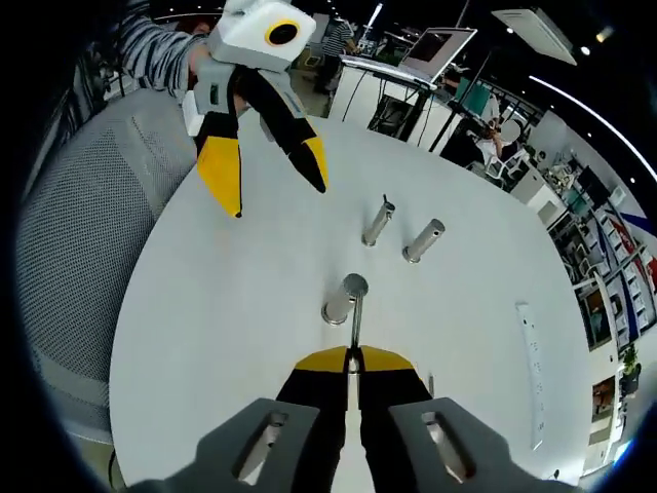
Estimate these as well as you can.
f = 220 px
point 347,87 distance from lens ... 1544 mm
point 250,271 distance from lens ... 202 mm
point 298,359 distance from lens ... 169 mm
point 429,149 distance from lens ... 1713 mm
point 437,180 distance from lens ... 436 mm
point 317,289 distance from lens ... 213 mm
depth reading for point 383,290 ... 235 mm
line length point 383,290 to point 437,180 ... 331 mm
